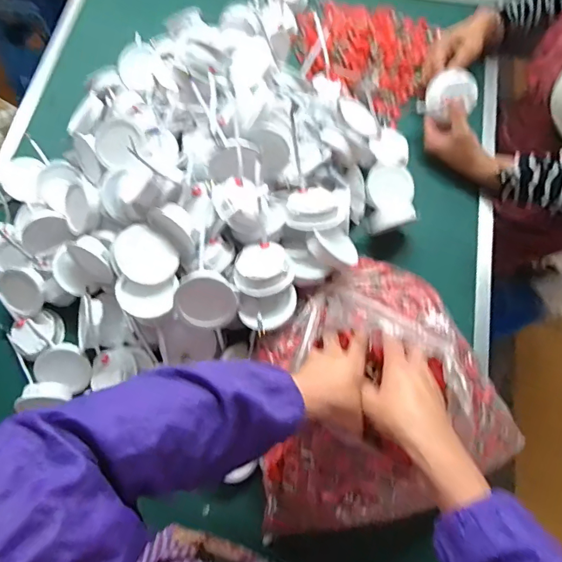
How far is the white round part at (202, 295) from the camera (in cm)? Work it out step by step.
Edge pixels: (173, 299), (237, 299)
True size ≈ 7.5 cm
Apparent size = 237 - 173 = 64 px
Focal length ≈ 420 px
Depth = focal length × true size / apparent size = 420 × 7.5 / 64 = 49.2 cm
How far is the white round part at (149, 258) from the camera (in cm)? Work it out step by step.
Edge pixels: (111, 254), (178, 254)
True size ≈ 7.9 cm
Apparent size = 178 - 111 = 67 px
Depth = focal length × true size / apparent size = 420 × 7.9 / 67 = 49.5 cm
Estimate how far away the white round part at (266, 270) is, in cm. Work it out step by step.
Edge pixels: (232, 273), (293, 274)
True size ≈ 7.2 cm
Apparent size = √((293 - 232)² + (274 - 273)²) = 61 px
Depth = focal length × true size / apparent size = 420 × 7.2 / 61 = 49.6 cm
